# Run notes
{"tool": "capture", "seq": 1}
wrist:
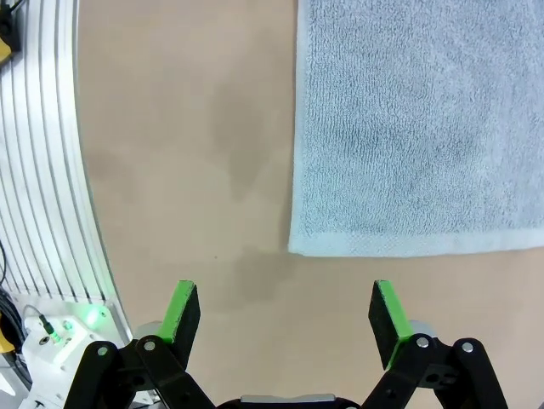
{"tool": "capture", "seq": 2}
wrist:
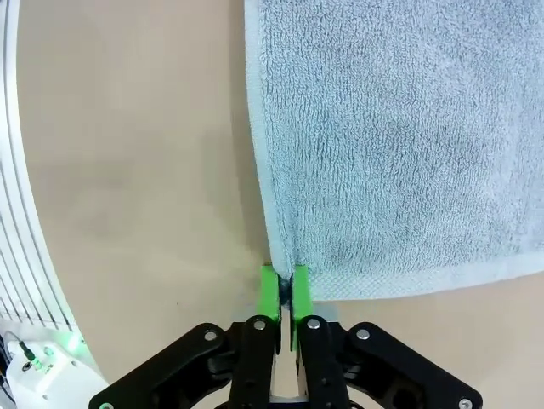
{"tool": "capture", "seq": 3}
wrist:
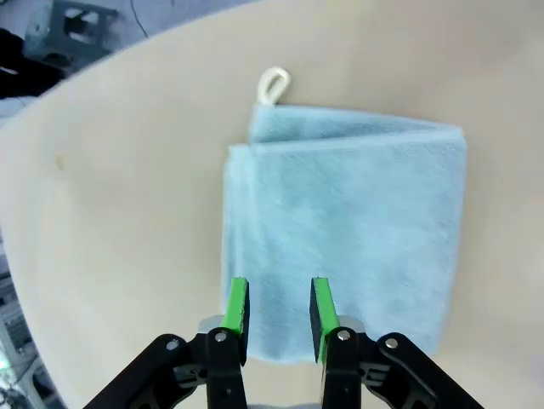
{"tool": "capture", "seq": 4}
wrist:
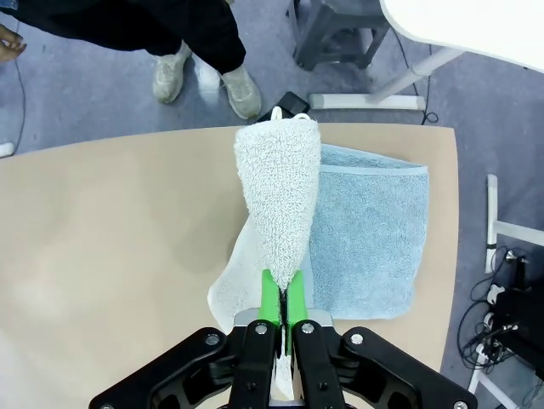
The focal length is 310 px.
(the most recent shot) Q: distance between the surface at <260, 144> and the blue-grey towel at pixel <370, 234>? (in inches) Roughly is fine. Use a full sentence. The segment joining the surface at <260, 144> and the blue-grey towel at pixel <370, 234> has a length of 9 inches.
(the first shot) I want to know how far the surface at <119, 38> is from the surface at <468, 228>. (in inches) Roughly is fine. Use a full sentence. Between the surface at <119, 38> and the surface at <468, 228>, the distance is 10 inches.
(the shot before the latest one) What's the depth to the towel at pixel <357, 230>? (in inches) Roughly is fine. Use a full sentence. Seen from the camera, the towel at pixel <357, 230> lies at a depth of 9 inches.
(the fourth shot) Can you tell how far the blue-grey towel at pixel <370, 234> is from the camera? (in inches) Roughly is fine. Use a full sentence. The blue-grey towel at pixel <370, 234> sits 13 inches from the camera.
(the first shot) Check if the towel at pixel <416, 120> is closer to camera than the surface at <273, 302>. yes
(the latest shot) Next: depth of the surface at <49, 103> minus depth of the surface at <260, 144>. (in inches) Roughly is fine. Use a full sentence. Measured from the camera, the surface at <49, 103> sits behind the surface at <260, 144> by 38 inches.
